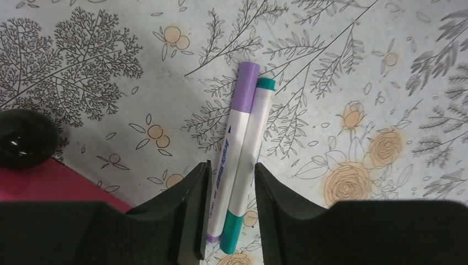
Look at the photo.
(1) How far apart sideways are the gripper tips and the black ball at pixel (30,136), and in what direction? Measure in cm. Answer in JSON. Count right as positive.
Solution: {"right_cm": -9.8}
(2) In this image, is the teal-capped marker at pixel (264,95) less than 6 cm from the tips of the fingers? Answer in JSON.
Solution: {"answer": true}
